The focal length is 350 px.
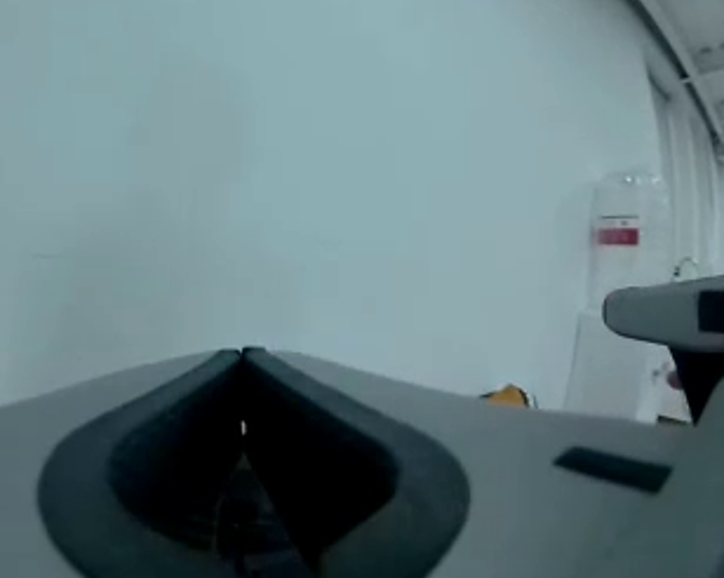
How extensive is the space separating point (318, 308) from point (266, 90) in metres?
0.419

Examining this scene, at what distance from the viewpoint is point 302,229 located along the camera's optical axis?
0.637 meters

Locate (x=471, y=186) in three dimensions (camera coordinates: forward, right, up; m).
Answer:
(0.893, 0.279, 0.239)

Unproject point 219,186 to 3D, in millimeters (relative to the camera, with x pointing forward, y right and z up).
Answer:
(535, -229, 164)

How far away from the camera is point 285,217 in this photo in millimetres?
615

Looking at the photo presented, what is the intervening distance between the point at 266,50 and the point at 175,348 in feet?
1.855

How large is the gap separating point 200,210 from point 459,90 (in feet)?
2.356

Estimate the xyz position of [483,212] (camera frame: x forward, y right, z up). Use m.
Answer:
(0.930, 0.313, 0.180)

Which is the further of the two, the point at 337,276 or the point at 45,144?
the point at 337,276

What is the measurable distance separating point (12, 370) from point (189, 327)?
0.985ft

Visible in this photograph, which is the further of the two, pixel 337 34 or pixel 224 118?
pixel 337 34

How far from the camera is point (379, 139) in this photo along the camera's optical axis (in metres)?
0.711

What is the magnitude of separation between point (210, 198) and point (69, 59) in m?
0.341

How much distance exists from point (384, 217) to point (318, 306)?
8.94 inches

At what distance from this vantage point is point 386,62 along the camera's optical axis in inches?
27.58

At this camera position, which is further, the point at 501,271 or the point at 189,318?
the point at 501,271

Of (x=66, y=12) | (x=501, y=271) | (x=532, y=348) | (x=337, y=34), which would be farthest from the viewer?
(x=532, y=348)

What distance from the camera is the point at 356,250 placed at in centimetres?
71.3

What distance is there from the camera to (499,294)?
100.7cm

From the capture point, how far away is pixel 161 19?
0.413m

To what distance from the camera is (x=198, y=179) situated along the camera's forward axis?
51.2 cm

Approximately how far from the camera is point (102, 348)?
47.2 centimetres

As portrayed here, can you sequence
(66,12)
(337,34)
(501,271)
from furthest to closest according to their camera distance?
(501,271)
(337,34)
(66,12)
